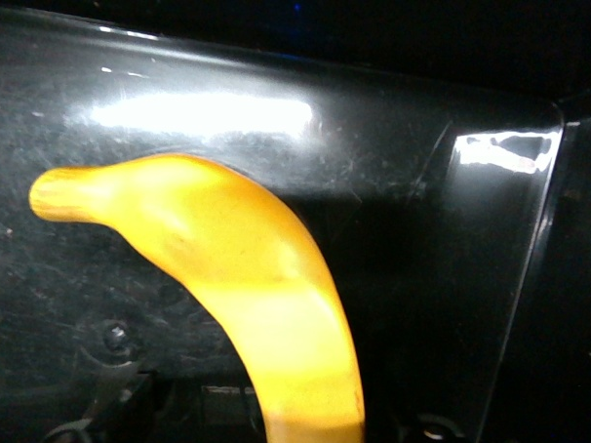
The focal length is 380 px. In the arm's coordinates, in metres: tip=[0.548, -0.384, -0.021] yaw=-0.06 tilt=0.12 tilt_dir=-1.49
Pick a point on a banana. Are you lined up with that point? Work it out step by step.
Banana: at (266, 293)
Spot straight below the gripper: (265, 381)
Error right in the picture ≈ 0.004 m
Error up in the picture ≈ 0.059 m
Picture right, in the arm's axes = (cos(yaw), sin(yaw)) = (cos(-0.06), sin(-0.06)) = (0.998, -0.060)
Picture up, in the arm's axes = (-sin(yaw), cos(yaw)) = (0.060, 0.998)
Move = error right × picture right + error up × picture up = 0.004 × (0.998, -0.060) + 0.059 × (0.060, 0.998) = (0.008, 0.059) m
New position = tip + move = (0.548, -0.384) + (0.008, 0.059) = (0.556, -0.325) m
Distance to move = √(0.008² + 0.059²) = 0.060 m
Lined up (within 0.02 m)? 0.060 ≥ 0.02, so no
